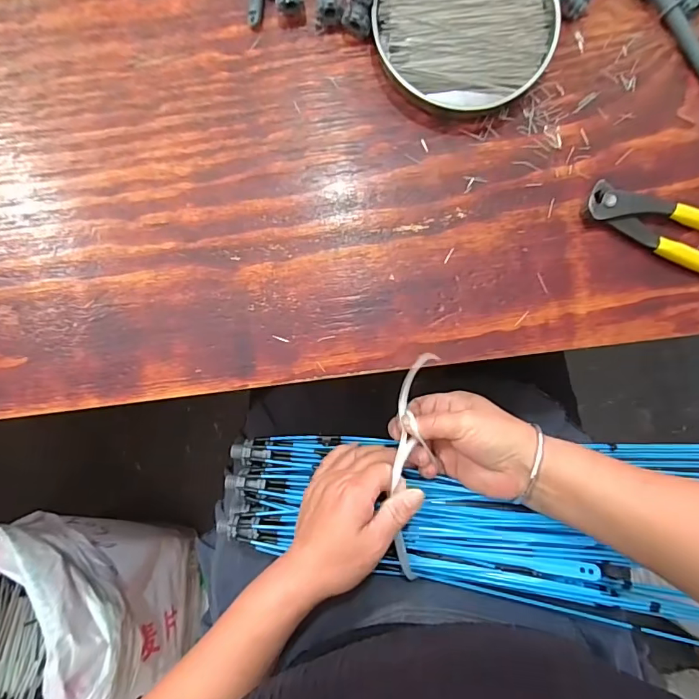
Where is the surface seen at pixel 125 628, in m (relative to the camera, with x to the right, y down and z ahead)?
(-0.301, 0.377, 0.630)

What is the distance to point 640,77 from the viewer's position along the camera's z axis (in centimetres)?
37.9

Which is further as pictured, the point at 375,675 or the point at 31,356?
the point at 31,356

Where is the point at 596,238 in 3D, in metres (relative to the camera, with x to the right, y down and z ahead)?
(0.187, -0.083, 0.366)

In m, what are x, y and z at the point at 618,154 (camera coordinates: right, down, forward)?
(0.206, -0.148, 0.373)

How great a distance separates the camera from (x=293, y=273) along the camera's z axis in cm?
36.1

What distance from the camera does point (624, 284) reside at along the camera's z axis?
0.367m

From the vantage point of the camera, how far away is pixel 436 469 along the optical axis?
0.387 meters

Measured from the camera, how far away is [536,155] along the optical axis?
0.373 meters

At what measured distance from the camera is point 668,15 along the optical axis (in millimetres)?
371

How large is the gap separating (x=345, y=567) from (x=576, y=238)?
295 mm

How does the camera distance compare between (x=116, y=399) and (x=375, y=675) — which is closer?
(x=375, y=675)

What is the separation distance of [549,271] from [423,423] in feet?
0.489

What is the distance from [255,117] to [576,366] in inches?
39.80

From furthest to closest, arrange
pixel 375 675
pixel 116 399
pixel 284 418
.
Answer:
pixel 284 418 > pixel 116 399 > pixel 375 675

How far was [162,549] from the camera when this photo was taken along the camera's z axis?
2.759ft

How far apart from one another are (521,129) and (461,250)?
106 mm

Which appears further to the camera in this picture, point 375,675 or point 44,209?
point 44,209

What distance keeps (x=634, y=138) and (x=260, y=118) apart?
11.27 inches

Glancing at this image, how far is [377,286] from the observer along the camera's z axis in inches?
14.22

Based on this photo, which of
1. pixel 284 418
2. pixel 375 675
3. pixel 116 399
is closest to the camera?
pixel 375 675

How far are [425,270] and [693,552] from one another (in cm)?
25.0

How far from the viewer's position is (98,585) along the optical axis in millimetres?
640
